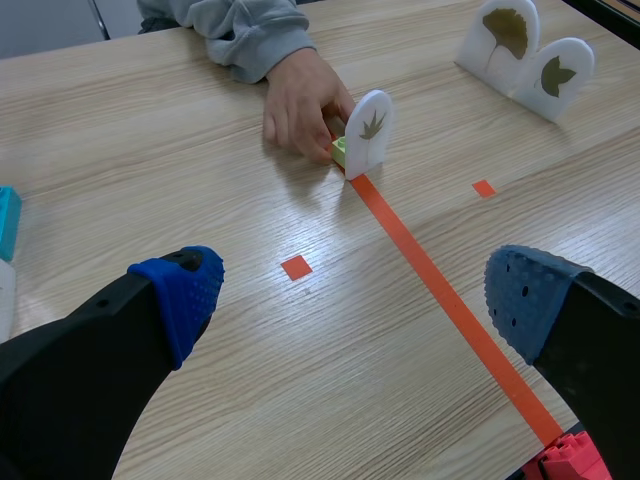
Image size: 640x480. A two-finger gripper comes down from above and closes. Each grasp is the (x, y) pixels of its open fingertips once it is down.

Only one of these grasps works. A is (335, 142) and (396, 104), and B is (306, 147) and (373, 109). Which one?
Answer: A

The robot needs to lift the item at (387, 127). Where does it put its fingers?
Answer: [[324, 133], [410, 114]]

